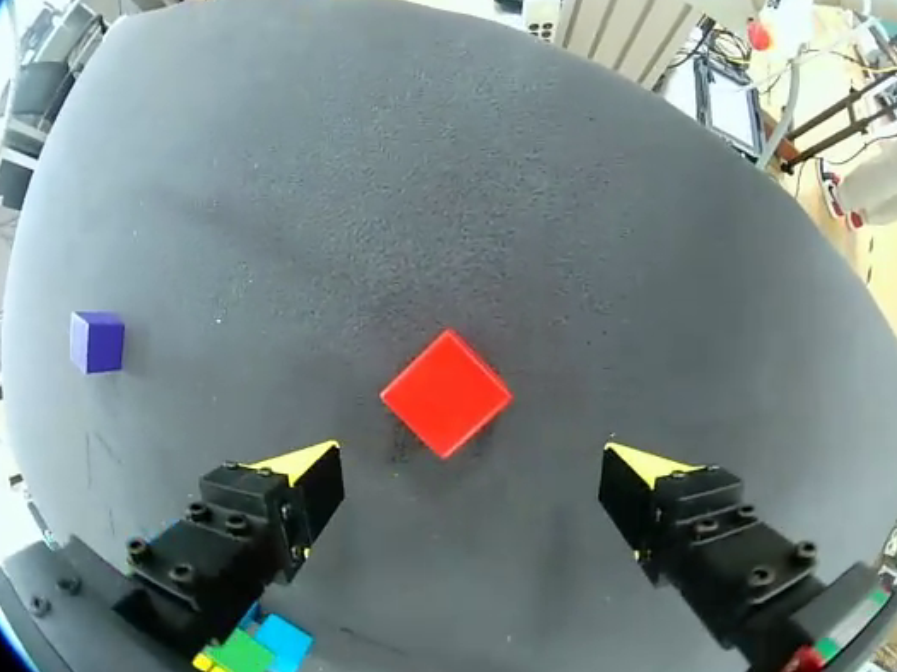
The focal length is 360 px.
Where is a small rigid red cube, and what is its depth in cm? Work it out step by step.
Position in the image: (446, 395)
Endpoints: (413, 430), (483, 359)
Size in pixels = √((483 - 413)² + (430 - 359)²) = 100 px
Actual size ≈ 3.1 cm
Depth = focal length × actual size / size in pixels = 360 × 3.1 / 100 = 11.2 cm
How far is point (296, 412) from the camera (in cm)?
13.8
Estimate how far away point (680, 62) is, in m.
0.567
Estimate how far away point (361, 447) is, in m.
0.138
